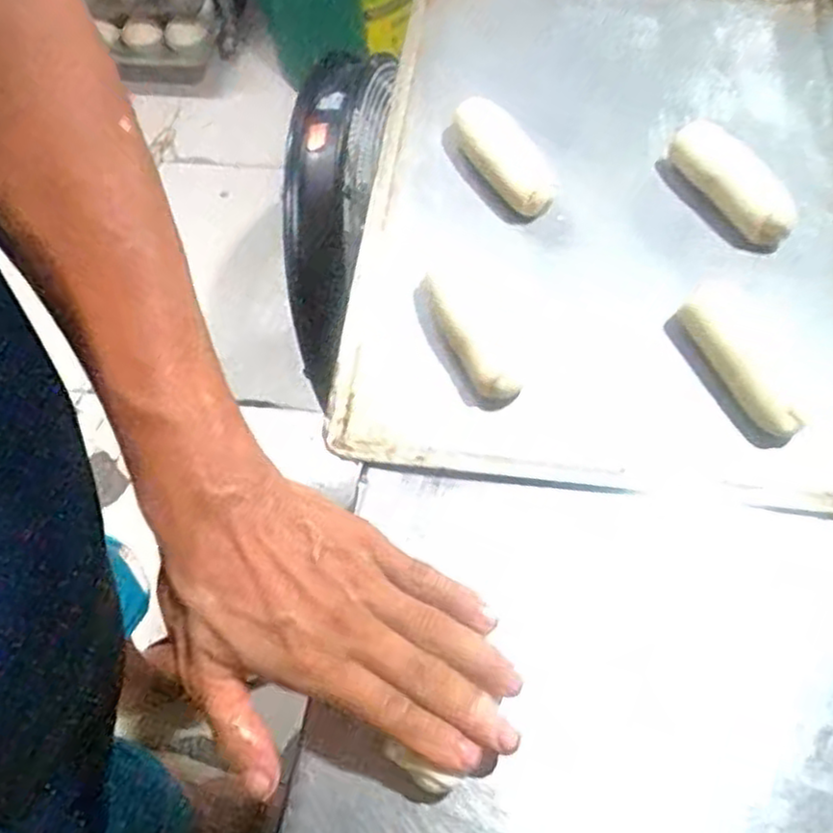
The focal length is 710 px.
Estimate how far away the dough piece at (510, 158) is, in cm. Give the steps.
Edges: (460, 102), (548, 209)
Actual size: about 9.7 cm
Apparent size = sqrt((548 - 460)^2 + (209 - 102)^2) = 139 px
Distance from the camera = focal length * actual size / apparent size = 710 * 9.7 / 139 = 49.5 cm
